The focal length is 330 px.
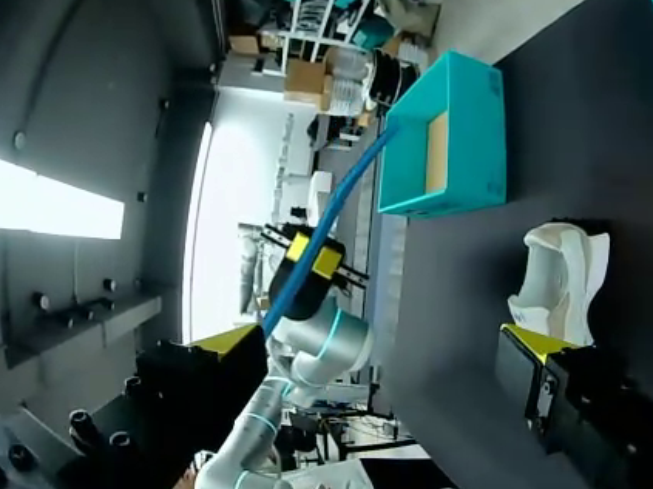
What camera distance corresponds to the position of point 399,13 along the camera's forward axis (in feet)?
8.11

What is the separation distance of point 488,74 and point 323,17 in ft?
11.41

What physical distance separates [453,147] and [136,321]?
443.3cm

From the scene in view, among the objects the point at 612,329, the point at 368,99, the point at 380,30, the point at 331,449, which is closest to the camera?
the point at 612,329

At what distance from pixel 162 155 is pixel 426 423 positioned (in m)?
5.23

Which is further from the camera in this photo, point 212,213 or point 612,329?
point 212,213

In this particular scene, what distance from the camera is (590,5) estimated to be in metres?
0.28

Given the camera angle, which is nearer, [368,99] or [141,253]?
[368,99]

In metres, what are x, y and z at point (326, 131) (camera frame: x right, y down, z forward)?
(-0.024, -1.315, 3.656)

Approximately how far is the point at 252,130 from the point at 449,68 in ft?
15.80

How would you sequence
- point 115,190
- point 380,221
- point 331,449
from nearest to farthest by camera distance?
point 380,221 → point 331,449 → point 115,190

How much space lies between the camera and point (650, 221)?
0.24m

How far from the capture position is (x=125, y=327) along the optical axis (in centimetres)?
336.6

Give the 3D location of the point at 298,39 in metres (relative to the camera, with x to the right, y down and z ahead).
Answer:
(-0.503, -2.850, 3.916)

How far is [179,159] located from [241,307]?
3943 mm

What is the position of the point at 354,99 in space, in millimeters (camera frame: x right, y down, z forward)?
(222, -1308, 2724)

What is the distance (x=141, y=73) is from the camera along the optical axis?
342.2 centimetres

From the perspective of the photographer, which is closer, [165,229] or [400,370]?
[400,370]

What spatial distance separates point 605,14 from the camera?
0.26 m

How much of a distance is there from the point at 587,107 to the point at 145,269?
18.051ft

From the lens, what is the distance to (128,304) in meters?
3.74

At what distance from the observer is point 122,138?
11.416 ft

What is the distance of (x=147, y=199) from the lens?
461.8 cm
